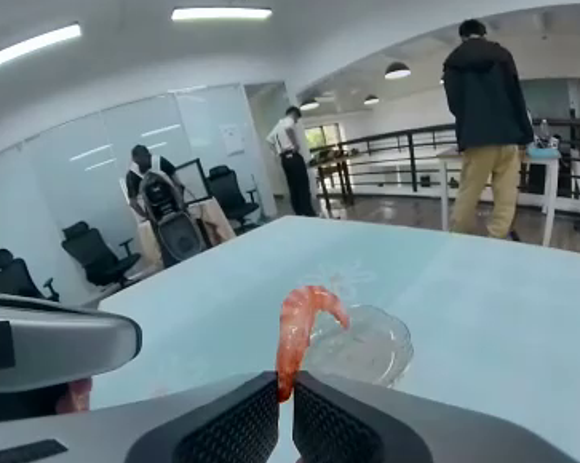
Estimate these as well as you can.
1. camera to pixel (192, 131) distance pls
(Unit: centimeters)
About 320.4 cm from the camera.
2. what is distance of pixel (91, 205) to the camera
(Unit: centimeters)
Looks like 261.3 cm.
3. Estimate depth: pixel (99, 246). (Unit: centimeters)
Maybe 237.5 cm.
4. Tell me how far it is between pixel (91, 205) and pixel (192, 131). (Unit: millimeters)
~1673 mm
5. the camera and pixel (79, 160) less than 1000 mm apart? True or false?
false
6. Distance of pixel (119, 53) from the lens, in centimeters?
About 248.1 cm.
